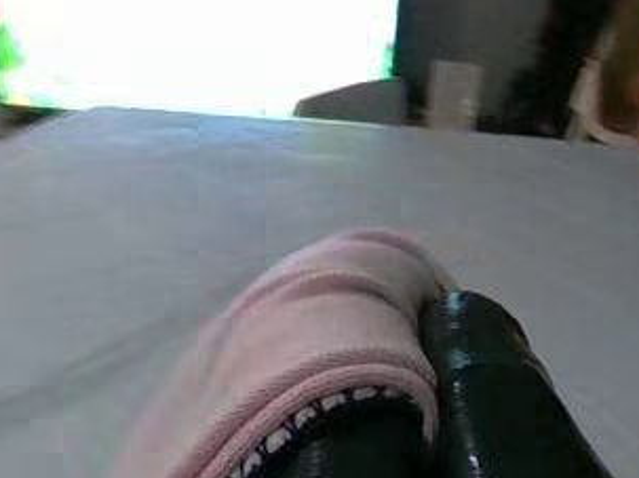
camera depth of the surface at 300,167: 84.3 cm.
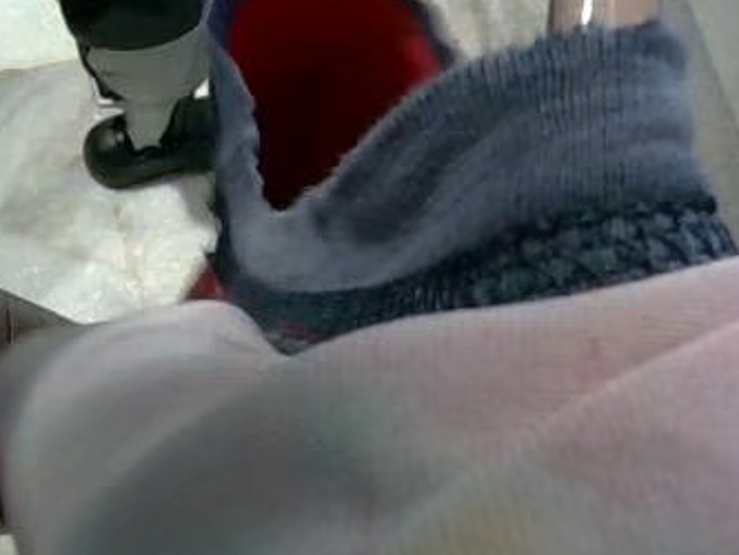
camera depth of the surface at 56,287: 81.9 cm.
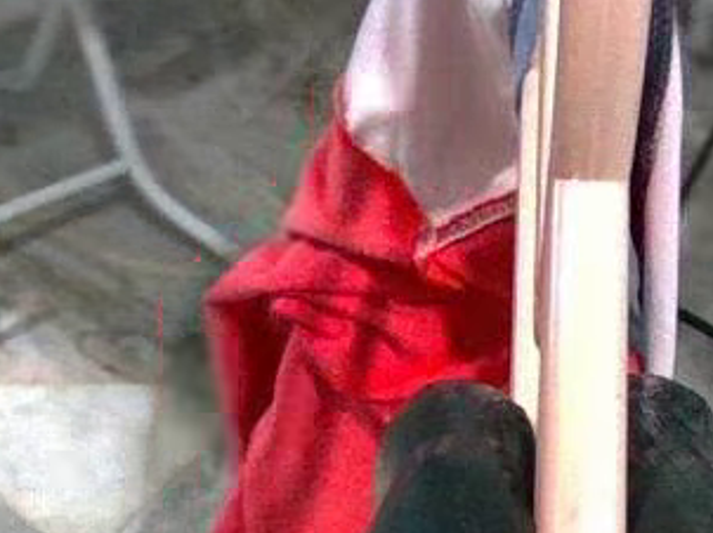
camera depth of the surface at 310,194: 29.2 cm.
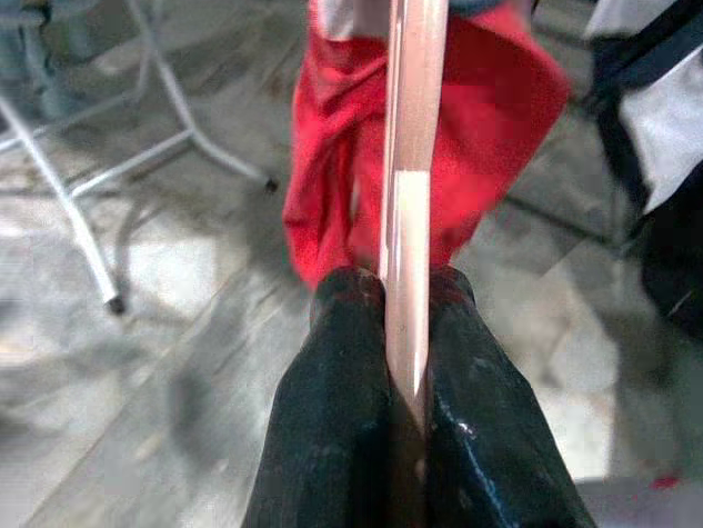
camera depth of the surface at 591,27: 62.6 cm.
